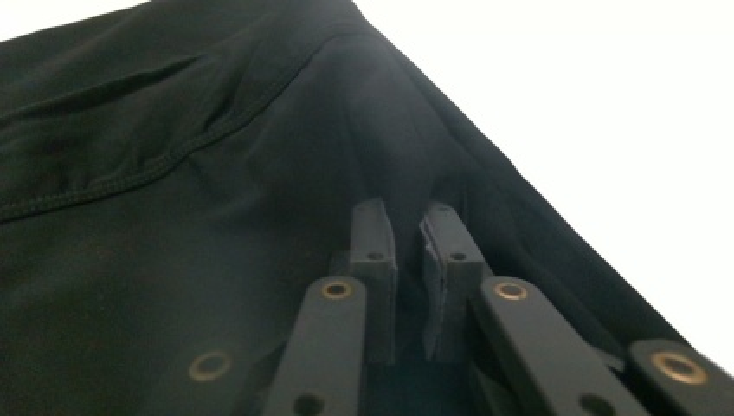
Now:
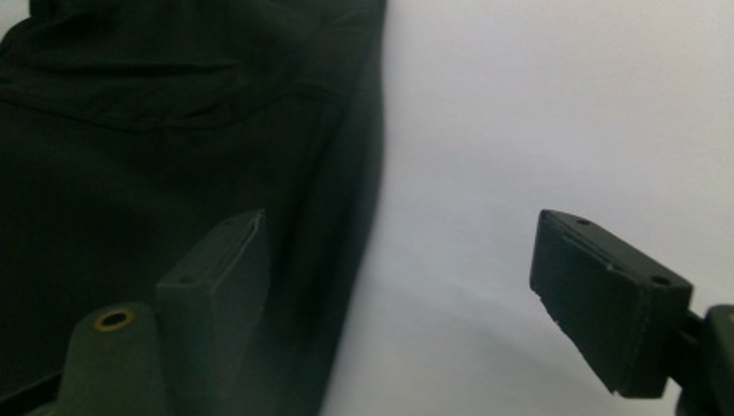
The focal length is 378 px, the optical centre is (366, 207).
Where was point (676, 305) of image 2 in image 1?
on the gripper
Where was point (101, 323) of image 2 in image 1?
on the gripper
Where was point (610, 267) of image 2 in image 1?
on the gripper
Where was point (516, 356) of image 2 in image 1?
out of view
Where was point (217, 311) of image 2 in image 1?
on the gripper
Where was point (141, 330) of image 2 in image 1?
on the gripper
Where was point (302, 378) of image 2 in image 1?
out of view
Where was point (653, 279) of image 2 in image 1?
on the gripper
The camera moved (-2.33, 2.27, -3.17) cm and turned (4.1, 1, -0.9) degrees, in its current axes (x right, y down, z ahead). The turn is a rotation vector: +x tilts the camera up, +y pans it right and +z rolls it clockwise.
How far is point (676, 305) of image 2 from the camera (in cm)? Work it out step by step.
Match in image 1: it moves with the camera, so can't triangulate
Depth ~ 6.4 cm
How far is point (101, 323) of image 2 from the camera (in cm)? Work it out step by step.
Match in image 1: it moves with the camera, so can't triangulate
Depth ~ 6.0 cm
